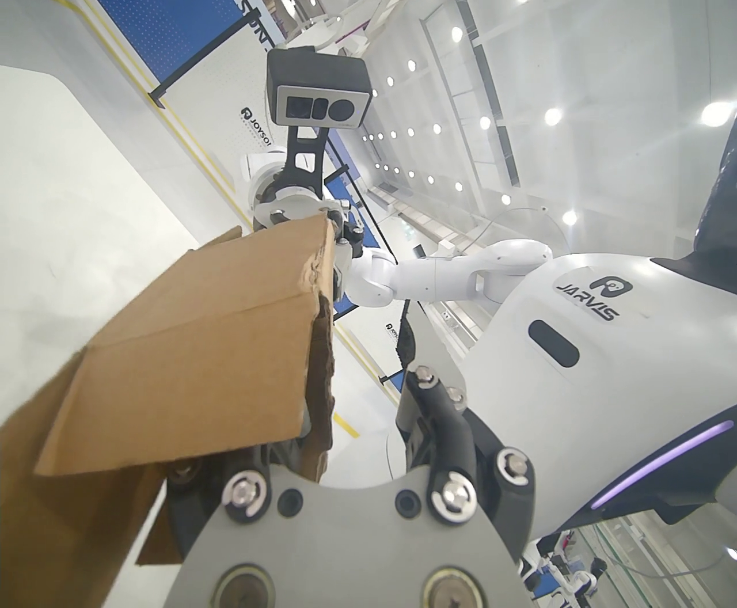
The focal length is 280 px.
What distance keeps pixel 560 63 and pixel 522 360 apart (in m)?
5.052

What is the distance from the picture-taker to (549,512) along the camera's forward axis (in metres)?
0.269

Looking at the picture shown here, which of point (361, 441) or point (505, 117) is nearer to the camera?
point (361, 441)

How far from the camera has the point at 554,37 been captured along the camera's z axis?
3103mm

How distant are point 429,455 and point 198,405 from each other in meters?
0.059

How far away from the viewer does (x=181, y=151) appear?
229.8cm

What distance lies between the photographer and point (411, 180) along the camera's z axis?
281.18 inches

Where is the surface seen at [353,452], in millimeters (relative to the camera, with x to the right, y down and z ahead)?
(2, 225, 429)

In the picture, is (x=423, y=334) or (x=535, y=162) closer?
(x=423, y=334)

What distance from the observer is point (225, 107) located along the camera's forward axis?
237.6 centimetres

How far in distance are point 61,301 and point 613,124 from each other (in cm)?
524.1

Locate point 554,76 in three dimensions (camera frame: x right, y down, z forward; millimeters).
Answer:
(2735, -3137, 3424)

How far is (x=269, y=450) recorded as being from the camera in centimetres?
7.0

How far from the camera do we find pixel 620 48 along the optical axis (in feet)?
8.572

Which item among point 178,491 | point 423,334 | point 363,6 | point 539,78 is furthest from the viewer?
point 363,6

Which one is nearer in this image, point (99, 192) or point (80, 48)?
point (99, 192)

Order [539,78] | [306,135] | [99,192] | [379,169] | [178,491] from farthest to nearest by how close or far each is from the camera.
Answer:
[379,169] > [539,78] > [99,192] > [306,135] > [178,491]

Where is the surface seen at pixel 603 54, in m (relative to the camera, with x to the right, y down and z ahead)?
(2.924, -2.961, 2.807)

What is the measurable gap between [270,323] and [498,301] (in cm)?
46.9

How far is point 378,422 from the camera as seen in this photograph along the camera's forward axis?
3063mm

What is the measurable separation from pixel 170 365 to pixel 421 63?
695.4 cm

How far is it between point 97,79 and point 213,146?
985 mm

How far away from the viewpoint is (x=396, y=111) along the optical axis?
21.227ft
